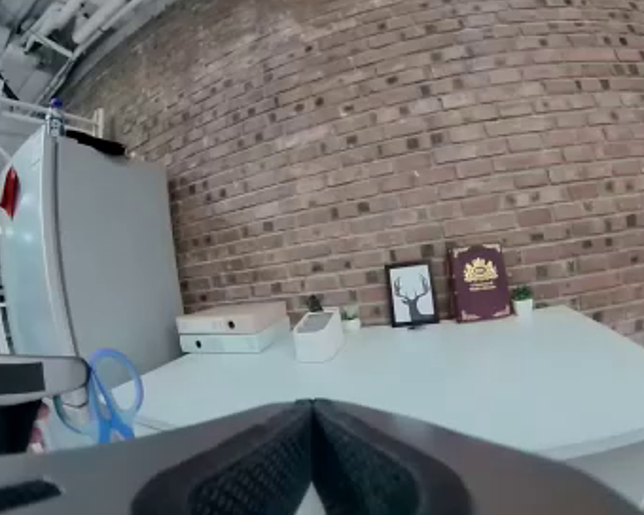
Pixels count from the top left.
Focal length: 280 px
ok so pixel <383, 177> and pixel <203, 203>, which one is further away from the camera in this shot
pixel <203, 203>
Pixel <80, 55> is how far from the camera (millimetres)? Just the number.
1548
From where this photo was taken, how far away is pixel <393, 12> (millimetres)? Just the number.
884
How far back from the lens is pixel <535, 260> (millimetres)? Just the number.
797
